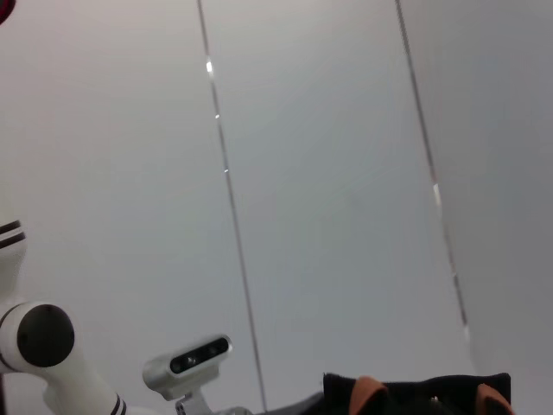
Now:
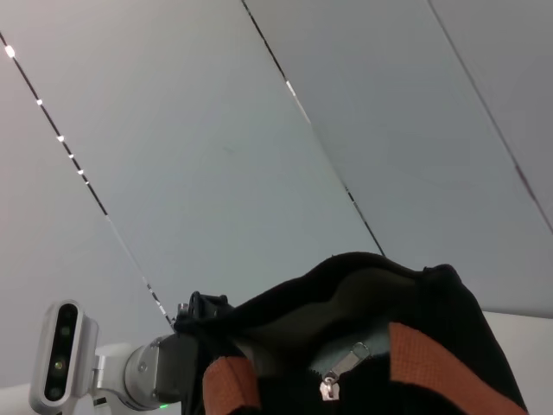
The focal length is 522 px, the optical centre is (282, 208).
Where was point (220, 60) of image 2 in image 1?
[375, 123]
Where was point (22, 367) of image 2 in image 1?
[121, 328]
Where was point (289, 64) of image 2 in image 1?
[437, 144]
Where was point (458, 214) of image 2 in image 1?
out of view
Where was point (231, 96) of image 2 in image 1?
[374, 156]
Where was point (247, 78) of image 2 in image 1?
[393, 145]
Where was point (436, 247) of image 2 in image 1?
[537, 358]
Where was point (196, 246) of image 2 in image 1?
[300, 278]
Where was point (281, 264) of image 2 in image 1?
[371, 324]
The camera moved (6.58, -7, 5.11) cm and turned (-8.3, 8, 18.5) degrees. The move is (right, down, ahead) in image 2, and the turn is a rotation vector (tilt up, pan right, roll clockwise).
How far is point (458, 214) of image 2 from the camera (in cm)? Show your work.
Match in image 1: out of view, so can't triangulate
Estimated depth ~ 75.4 cm
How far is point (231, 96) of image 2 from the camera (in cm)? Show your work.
Match in image 1: (374, 156)
Lens distortion: small
Without the rotation = (374, 156) rotated by (8.3, -8, -18.5) degrees = (269, 65)
Disparity in x = 269 - 231 = 38 px
Pixels from centre = 269 - 282 = -13 px
Depth = (focal length * move right - pixels from centre * move ahead) / disparity = (522 * 6.58 - (-13) * 5.11) / 38 = (3434.76 - (-66.43)) / 38 = 3501.19 / 38 = 92.1 cm
